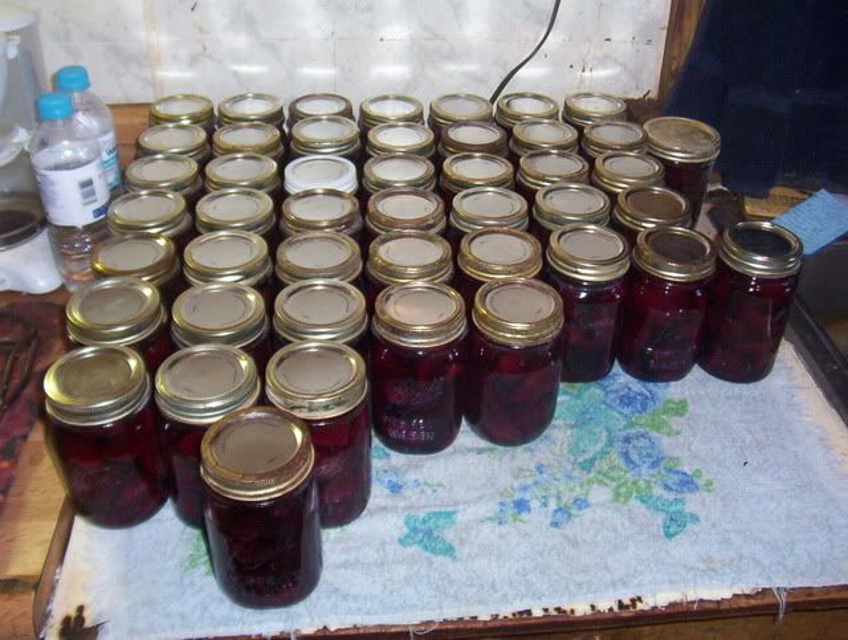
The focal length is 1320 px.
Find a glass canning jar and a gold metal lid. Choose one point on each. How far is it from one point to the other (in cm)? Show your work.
Glass canning jar: at (261, 508), depth ≈ 88.7 cm
Gold metal lid: at (256, 455), depth ≈ 89.4 cm
Offset across the image ≈ 3.5 cm
Depth offset = 89.4 − 88.7 = 0.7 cm
Total distance = √(offset across the image² + depth offset²) = √(3.5² + 0.7²) = 3.6 cm
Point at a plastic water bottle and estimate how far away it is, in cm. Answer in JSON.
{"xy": [69, 184], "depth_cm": 115.2}
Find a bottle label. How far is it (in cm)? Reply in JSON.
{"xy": [74, 194], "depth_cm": 115.7}
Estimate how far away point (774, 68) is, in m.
1.289
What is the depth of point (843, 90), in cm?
130.9
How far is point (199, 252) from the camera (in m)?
1.072
